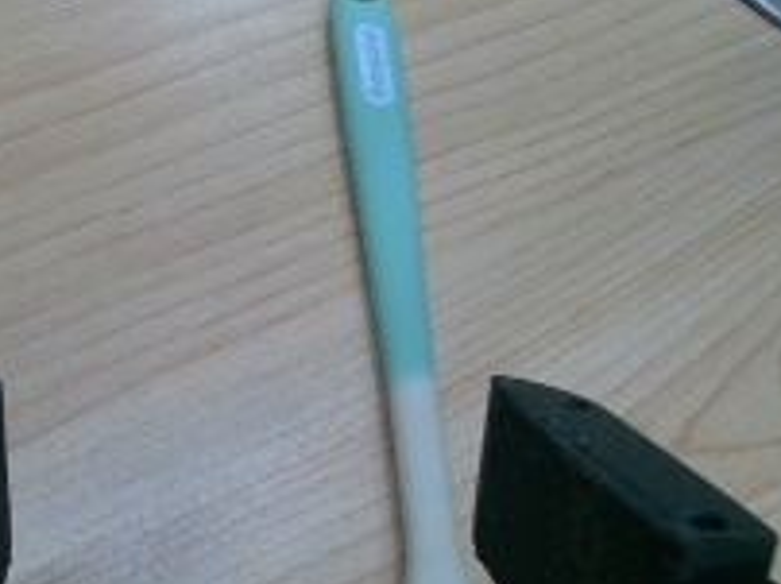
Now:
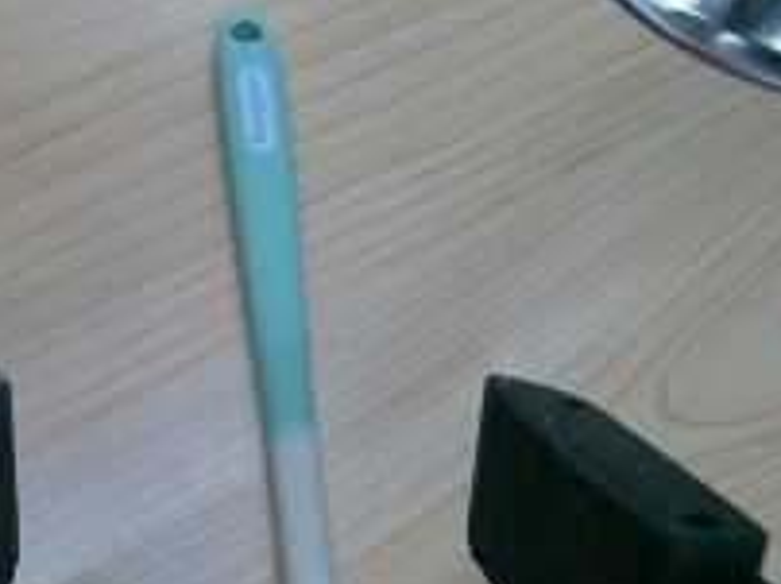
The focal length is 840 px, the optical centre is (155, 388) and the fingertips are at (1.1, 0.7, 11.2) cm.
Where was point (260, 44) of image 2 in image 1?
[376, 4]
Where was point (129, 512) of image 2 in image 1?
[242, 450]
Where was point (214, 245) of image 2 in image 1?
[329, 194]
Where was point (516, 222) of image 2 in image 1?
[631, 193]
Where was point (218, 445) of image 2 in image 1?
[334, 389]
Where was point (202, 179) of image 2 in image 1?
[317, 130]
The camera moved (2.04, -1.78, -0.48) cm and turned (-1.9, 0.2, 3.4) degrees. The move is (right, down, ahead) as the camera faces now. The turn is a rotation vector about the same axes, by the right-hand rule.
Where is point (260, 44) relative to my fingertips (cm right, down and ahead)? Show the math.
Same point in image 1: (376, 4)
Lens distortion: small
Corrected for the turn = (376, 4) rotated by (1.9, -0.2, -3.4) degrees = (352, -42)
Parallax in x = 352 − 260 = 92 px
Pixels from centre = 352 − 155 = 197 px
Depth = (focal length × move right − pixels from centre × move ahead) ÷ parallax = (840 × 2.04 − 197 × (-0.48)) ÷ 92 = (1713.6 − (-94.56)) ÷ 92 = 1808.16 ÷ 92 = 19.7 cm
Right of the camera = (x − centre x) × depth ÷ focal length = (260 − 155) × 19.7 ÷ 840 = 2.5 cm
Down from the camera = (y − centre y) × depth ÷ focal length = (44 − 388) × 19.7 ÷ 840 = -8.1 cm
Offset = (right, down, depth) − fingertips = (2.5, -8.1, 19.7) − (1.1, 0.7, 11.2) = (1.4, -8.8, 8.5) cm
Is that point where the fingertips would close? no
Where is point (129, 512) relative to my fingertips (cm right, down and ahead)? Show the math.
Same point in image 1: (242, 450)
Lens distortion: small
Corrected for the turn = (242, 450) rotated by (1.9, -0.2, -3.4) degrees = (242, 417)
Parallax in x = 242 − 129 = 113 px
Pixels from centre = 242 − 155 = 87 px
Depth = (focal length × move right − pixels from centre × move ahead) ÷ parallax = (840 × 2.04 − 87 × (-0.48)) ÷ 113 = (1713.6 − (-41.76)) ÷ 113 = 1755.36 ÷ 113 = 15.5 cm
Right of the camera = (x − centre x) × depth ÷ focal length = (129 − 155) × 15.5 ÷ 840 = -0.5 cm
Down from the camera = (y − centre y) × depth ÷ focal length = (512 − 388) × 15.5 ÷ 840 = 2.3 cm
Offset = (right, down, depth) − fingertips = (-0.5, 2.3, 15.5) − (1.1, 0.7, 11.2) = (-1.6, 1.6, 4.3) cm
Is that point where the fingertips would close? no
